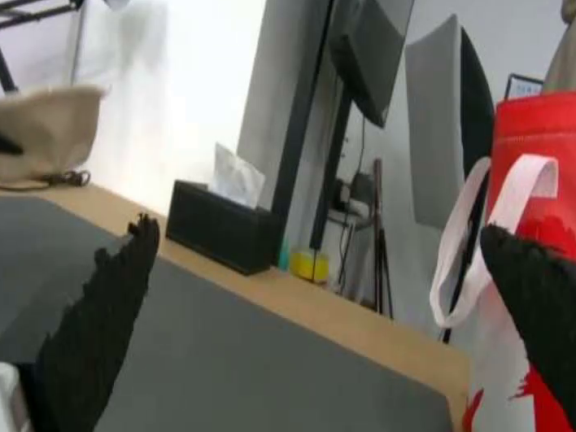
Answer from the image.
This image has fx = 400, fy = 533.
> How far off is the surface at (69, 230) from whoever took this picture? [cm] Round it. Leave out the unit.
66
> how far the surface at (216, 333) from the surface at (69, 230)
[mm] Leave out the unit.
329
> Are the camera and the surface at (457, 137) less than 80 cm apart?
no
